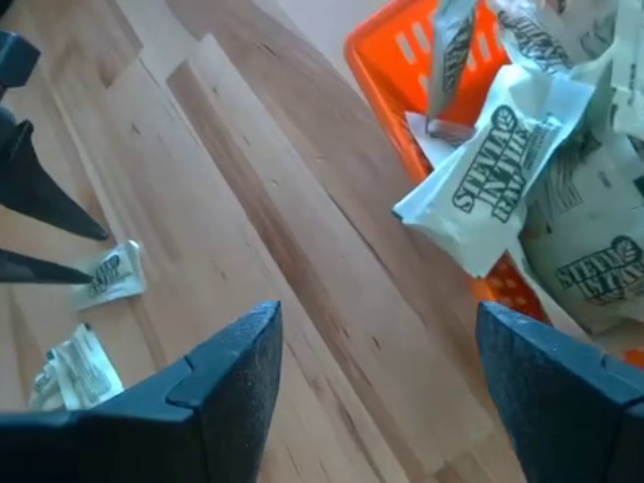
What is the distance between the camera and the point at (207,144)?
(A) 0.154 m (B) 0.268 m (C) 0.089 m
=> B
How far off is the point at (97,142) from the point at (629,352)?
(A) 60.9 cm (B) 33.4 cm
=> B
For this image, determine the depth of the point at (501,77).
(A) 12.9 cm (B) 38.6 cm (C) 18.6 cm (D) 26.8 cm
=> A
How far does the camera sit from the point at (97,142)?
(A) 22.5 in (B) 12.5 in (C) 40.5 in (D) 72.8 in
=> B
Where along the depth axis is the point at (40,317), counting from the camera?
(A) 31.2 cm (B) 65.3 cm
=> A
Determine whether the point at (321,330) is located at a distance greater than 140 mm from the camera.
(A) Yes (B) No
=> A
